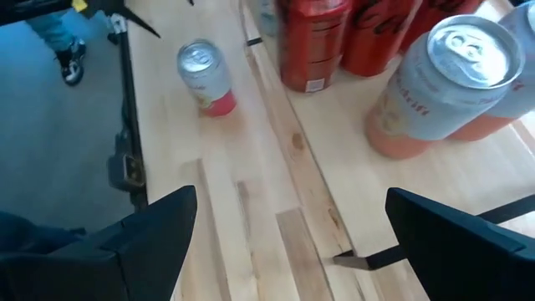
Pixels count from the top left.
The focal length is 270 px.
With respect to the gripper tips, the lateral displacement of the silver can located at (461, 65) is 103 millimeters to the right.
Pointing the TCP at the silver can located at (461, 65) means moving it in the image up.
